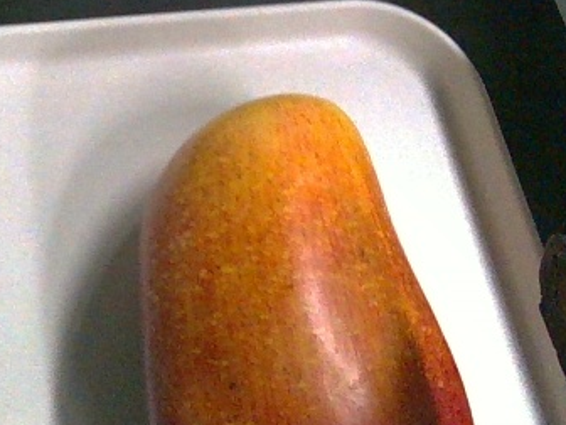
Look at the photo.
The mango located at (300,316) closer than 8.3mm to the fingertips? no
